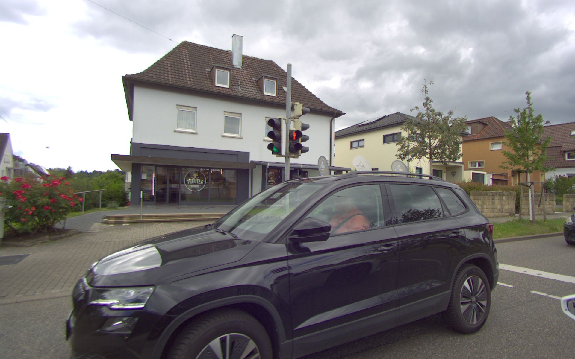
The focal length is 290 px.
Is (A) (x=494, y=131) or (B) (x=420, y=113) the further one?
(A) (x=494, y=131)

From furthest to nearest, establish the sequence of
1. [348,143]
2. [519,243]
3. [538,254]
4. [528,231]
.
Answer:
1. [348,143]
2. [528,231]
3. [519,243]
4. [538,254]

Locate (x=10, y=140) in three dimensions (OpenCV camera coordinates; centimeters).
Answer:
(-4952, -701, 5226)

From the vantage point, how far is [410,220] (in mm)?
2818

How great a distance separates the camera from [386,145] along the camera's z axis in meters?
26.1

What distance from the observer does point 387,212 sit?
2.66 meters

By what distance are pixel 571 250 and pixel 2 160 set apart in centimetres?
6949

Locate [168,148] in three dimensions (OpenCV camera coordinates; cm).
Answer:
(-667, -173, 1626)

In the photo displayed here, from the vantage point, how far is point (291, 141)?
6.67m

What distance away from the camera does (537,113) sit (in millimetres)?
12033

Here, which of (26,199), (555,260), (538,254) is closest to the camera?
(555,260)

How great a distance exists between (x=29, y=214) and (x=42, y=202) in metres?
0.38

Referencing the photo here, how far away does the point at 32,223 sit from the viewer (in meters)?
8.06

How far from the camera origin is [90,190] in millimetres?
13836

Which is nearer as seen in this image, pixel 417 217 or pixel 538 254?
pixel 417 217

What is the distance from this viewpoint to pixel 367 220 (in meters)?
2.78

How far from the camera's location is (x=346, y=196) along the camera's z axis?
2929mm

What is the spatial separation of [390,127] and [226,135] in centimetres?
1507

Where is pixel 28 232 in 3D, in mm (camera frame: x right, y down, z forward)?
(-7035, 1310, 7956)

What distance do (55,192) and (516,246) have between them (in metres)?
12.7

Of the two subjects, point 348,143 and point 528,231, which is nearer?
point 528,231

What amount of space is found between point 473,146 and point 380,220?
36.6 metres

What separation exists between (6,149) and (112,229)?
199 ft
